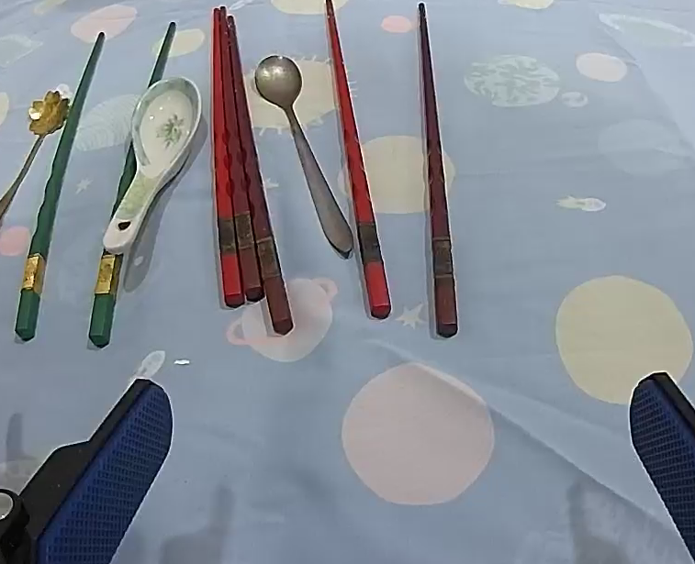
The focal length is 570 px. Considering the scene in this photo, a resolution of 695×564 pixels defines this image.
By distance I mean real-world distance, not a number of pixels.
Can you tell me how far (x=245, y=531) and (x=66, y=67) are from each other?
0.308 metres

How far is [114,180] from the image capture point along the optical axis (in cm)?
25.8

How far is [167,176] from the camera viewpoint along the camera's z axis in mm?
246

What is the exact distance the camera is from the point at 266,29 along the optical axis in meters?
0.330

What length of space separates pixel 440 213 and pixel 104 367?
14.6 centimetres

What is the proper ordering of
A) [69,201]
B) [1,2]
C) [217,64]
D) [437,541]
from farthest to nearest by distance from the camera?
[1,2] → [217,64] → [69,201] → [437,541]

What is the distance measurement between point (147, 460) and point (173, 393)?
0.090 meters

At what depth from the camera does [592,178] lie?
9.25 inches

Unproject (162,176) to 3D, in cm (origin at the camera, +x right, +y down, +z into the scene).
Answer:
(-8.2, -4.5, 24.0)

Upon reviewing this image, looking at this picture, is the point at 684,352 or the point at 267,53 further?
the point at 267,53

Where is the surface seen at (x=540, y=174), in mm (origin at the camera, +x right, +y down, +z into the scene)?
(85, -47, 240)

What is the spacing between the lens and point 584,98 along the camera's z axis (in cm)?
26.9

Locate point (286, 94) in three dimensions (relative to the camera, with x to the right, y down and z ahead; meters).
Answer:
(-0.033, -0.097, 0.286)

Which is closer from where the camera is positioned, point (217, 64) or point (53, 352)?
point (53, 352)

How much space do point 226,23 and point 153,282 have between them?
0.660ft

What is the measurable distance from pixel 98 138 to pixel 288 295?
0.152m

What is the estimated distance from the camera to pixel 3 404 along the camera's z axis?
18.9 cm

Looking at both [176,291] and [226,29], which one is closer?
[176,291]

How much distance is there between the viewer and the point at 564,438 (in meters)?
0.168

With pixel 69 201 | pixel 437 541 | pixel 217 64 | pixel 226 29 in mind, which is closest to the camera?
pixel 437 541

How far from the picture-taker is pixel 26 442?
0.590 feet

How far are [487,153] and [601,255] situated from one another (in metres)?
0.074

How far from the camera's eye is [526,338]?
193 millimetres
